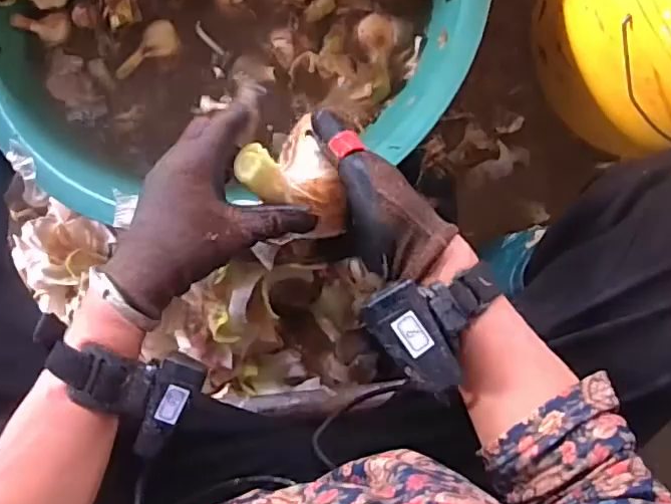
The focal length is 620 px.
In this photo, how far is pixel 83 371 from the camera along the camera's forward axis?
337 millimetres

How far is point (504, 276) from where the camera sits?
48.5cm

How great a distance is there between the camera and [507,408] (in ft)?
1.197

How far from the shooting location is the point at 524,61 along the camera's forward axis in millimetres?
682

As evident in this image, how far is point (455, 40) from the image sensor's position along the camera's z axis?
0.535 m

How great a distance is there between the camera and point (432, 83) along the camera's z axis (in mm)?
546

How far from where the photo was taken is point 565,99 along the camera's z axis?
639 mm

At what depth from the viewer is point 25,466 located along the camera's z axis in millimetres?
312

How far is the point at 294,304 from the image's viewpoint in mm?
633
